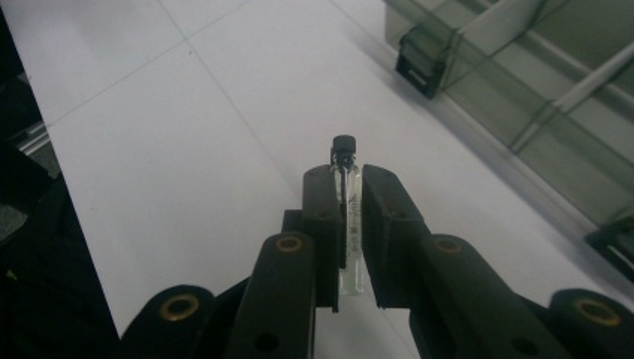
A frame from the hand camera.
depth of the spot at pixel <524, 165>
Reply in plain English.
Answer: The estimated depth of the spot at pixel <524, 165> from the camera is 6.0 inches.
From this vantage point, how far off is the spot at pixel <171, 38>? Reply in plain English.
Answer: Along the camera's viewing axis, the spot at pixel <171, 38> is 8.7 inches out.
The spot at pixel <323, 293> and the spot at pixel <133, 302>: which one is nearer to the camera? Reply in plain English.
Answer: Of the spot at pixel <323, 293> and the spot at pixel <133, 302>, nearest the camera position is the spot at pixel <323, 293>.
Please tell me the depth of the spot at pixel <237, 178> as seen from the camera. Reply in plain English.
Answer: From the lens, the spot at pixel <237, 178> is about 6.9 inches away.
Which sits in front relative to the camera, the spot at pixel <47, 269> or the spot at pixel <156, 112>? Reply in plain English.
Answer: When the spot at pixel <47, 269> and the spot at pixel <156, 112> are compared by distance to the camera, the closer is the spot at pixel <156, 112>.
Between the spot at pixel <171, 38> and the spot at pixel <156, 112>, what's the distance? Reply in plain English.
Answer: distance from the spot at pixel <171, 38> to the spot at pixel <156, 112> is roughly 2.4 inches
